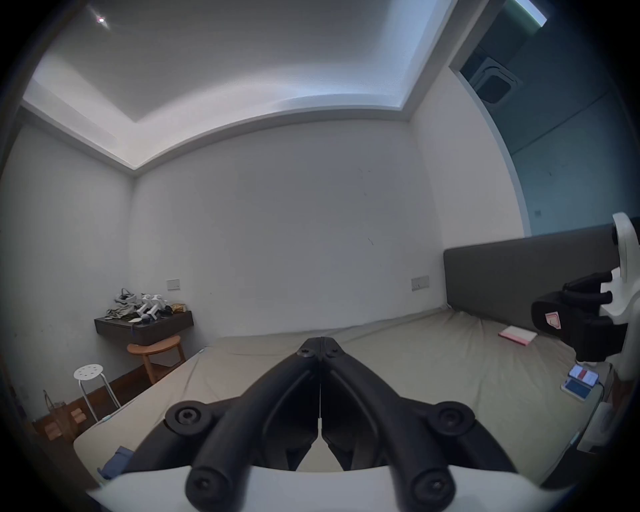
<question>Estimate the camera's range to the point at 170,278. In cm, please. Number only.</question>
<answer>143</answer>
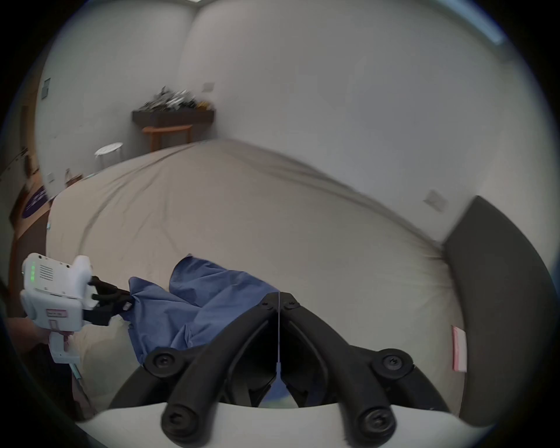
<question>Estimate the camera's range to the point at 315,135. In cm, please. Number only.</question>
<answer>104</answer>
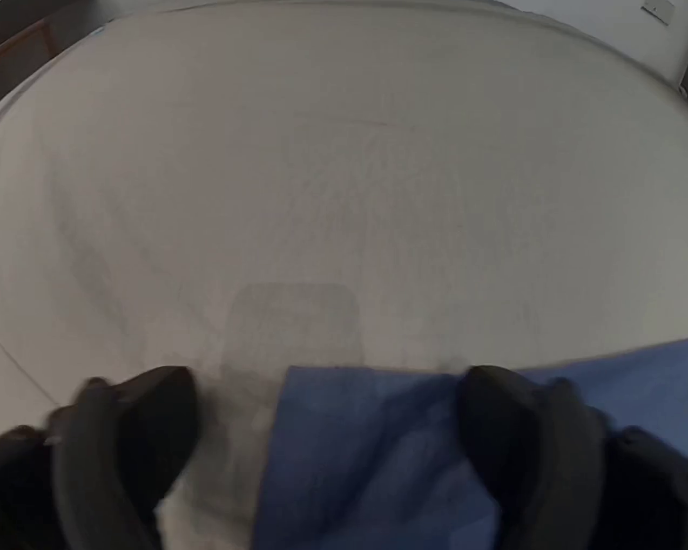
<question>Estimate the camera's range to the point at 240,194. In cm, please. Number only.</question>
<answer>14</answer>
